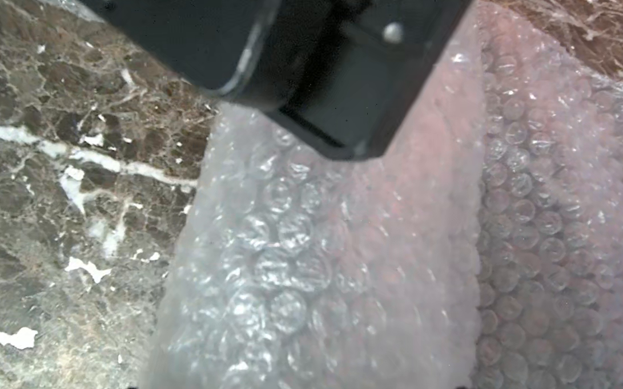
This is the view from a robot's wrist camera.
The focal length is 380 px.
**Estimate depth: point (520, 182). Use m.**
around 0.183 m

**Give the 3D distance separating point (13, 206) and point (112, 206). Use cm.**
around 4.5 cm

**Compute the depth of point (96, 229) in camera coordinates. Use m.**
around 0.173 m

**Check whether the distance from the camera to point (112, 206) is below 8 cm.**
no

